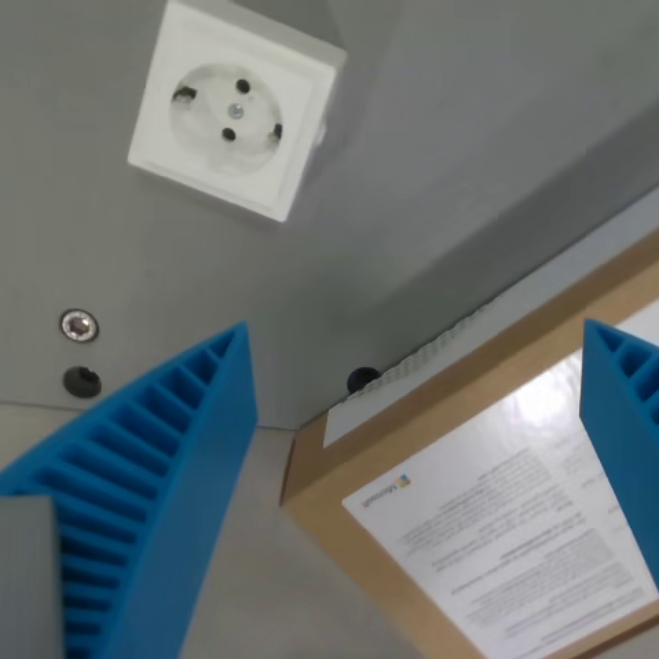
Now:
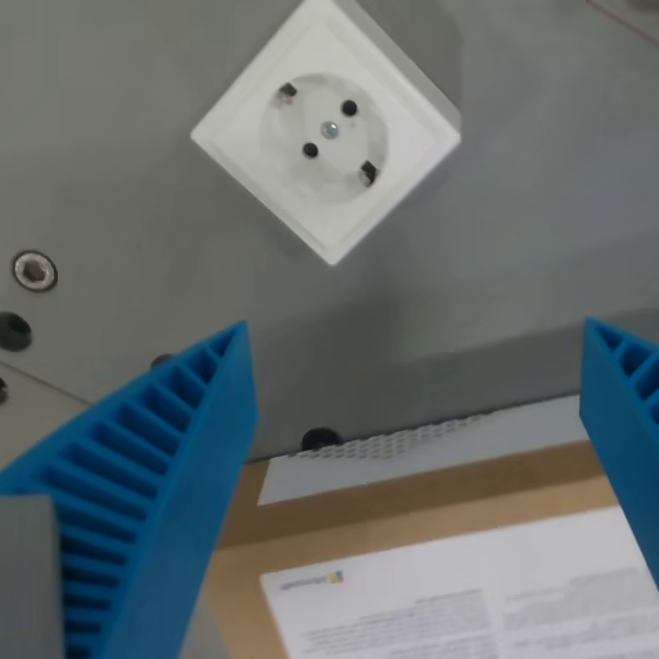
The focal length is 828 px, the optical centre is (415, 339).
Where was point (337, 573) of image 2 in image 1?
[402, 477]
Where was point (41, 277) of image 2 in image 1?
[87, 328]
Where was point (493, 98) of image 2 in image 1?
[368, 25]
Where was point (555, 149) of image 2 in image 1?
[440, 45]
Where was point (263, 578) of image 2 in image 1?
[345, 502]
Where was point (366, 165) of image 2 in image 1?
[276, 127]
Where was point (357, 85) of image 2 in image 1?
[232, 64]
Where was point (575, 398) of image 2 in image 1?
[559, 256]
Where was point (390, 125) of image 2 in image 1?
[271, 84]
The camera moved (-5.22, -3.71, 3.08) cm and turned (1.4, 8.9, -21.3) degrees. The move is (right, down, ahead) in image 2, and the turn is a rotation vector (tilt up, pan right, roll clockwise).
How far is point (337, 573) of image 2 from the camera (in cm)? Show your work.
Match in image 1: (402, 477)
Lens distortion: small
Without the rotation = (402, 477) rotated by (-1.4, -8.9, 21.3) degrees = (220, 462)
Shift in x = 220 − 337 = -117 px
Pixels from centre = 220 − 415 = -195 px
Depth = (focal length × move right − pixels from centre × move ahead) ÷ shift = (828 × (-5.22) − (-195) × 3.08) ÷ (-117) = (-4322.16 − (-600.6)) ÷ (-117) = -3721.56 ÷ (-117) = 31.8 cm
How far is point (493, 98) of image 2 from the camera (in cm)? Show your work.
Match in image 1: (368, 25)
Lens distortion: small
Without the rotation = (368, 25) rotated by (-1.4, -8.9, 21.3) degrees = (356, 25)
Shift in x = 356 − 493 = -137 px
Pixels from centre = 356 − 415 = -59 px
Depth = (focal length × move right − pixels from centre × move ahead) ÷ shift = (828 × (-5.22) − (-59) × 3.08) ÷ (-137) = (-4322.16 − (-181.72)) ÷ (-137) = -4140.44 ÷ (-137) = 30.2 cm
